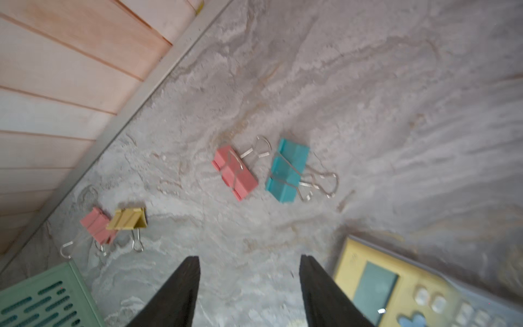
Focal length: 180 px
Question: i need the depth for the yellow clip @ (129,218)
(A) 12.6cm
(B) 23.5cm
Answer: B

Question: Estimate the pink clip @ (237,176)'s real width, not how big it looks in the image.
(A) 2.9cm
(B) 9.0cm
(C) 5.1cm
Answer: A

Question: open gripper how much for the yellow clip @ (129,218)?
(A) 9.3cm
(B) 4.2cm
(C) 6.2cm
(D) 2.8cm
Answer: D

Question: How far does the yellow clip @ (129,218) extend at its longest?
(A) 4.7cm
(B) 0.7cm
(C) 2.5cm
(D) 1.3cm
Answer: A

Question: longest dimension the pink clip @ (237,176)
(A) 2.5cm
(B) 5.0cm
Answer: B

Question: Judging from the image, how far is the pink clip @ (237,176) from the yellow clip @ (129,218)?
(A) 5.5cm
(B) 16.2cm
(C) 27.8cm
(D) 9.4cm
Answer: B

